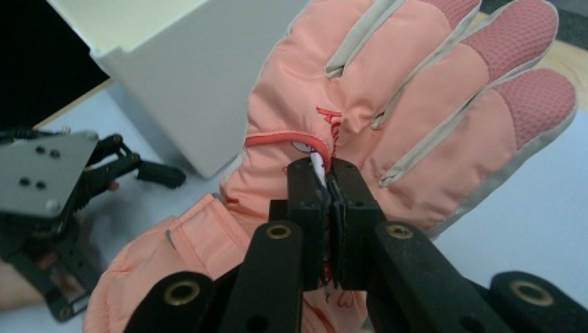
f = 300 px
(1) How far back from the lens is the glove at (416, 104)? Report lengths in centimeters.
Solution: About 9.7 centimeters.
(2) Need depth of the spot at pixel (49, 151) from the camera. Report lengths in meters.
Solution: Depth: 0.189 meters.
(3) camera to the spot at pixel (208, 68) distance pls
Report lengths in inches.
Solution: The camera is 8.6 inches from the spot at pixel (208, 68).
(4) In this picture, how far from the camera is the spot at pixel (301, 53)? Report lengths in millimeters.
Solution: Maybe 112 millimeters.
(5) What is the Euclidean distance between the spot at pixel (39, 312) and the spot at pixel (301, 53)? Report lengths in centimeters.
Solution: Roughly 30.9 centimeters in a straight line.
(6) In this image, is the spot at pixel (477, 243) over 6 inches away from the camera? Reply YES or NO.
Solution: YES
